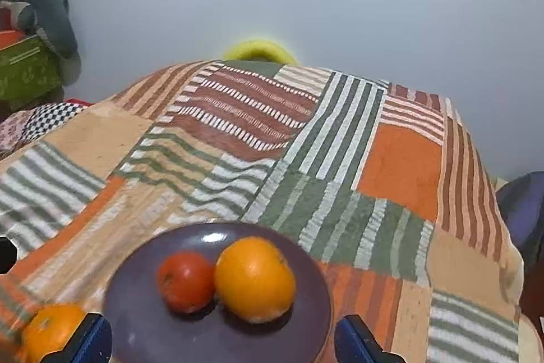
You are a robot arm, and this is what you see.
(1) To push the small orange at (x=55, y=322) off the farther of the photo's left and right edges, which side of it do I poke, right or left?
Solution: left
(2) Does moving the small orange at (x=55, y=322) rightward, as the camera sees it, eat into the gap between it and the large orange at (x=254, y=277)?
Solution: yes
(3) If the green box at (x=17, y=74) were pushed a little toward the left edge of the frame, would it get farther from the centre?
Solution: yes
